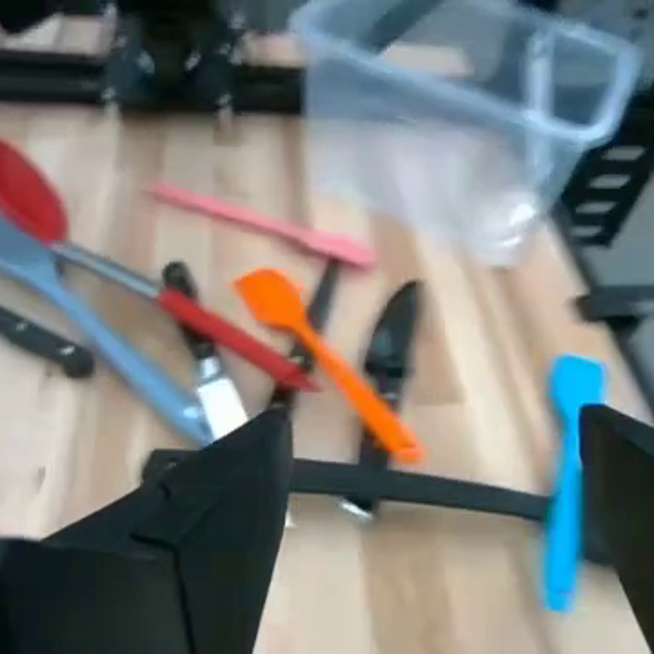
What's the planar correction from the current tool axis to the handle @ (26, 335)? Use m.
The sideways and vertical offset from the gripper's axis to the handle @ (26, 335) is 0.256 m to the left and 0.080 m down.
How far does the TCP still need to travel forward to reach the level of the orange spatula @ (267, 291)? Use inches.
Depth-wise, along the approach, the orange spatula @ (267, 291) lies in front of the fingers by 13.6 in.
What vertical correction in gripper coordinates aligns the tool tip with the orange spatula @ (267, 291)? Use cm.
The up/down offset of the orange spatula @ (267, 291) from the tool axis, in the end effector's frame, is 7.1 cm down.
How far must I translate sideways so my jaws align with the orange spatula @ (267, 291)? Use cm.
The left/right displacement of the orange spatula @ (267, 291) relative to the tool tip is 10.7 cm to the left.
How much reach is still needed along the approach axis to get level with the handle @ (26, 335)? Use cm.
Projected onto the approach axis, the distance from the fingertips to the handle @ (26, 335) comes to 27.2 cm.
